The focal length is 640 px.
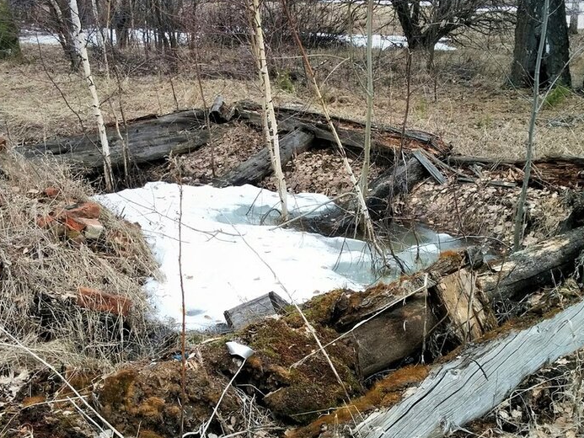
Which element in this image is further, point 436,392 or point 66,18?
point 66,18

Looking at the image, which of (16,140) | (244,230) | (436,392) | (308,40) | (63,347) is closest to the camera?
(436,392)

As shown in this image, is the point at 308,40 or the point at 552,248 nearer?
the point at 552,248

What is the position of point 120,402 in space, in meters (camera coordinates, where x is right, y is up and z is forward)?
(-0.73, -0.78, 2.65)

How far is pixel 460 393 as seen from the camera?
2.80 m

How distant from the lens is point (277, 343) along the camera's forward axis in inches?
125

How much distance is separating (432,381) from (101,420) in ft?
4.75

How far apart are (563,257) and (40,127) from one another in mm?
8095

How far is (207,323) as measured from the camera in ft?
14.3

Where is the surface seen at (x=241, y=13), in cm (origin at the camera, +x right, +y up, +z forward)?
(-73, 293, 946)

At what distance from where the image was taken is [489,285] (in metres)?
3.66

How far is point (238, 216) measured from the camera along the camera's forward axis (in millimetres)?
6981

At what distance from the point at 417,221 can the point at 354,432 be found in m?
4.20

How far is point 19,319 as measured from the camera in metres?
4.05

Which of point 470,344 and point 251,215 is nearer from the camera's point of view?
point 470,344

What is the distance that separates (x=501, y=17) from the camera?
48.1ft

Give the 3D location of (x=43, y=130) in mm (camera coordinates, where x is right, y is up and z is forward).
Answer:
(-3564, 1257, 9298)

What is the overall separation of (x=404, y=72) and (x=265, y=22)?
10.9ft

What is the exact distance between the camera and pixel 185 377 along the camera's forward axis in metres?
2.75

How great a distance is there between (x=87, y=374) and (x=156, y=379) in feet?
2.27

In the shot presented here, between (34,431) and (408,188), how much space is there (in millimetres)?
4984

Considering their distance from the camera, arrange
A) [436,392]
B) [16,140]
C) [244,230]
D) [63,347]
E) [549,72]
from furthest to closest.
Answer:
1. [549,72]
2. [16,140]
3. [244,230]
4. [63,347]
5. [436,392]

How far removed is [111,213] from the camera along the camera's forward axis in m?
5.61
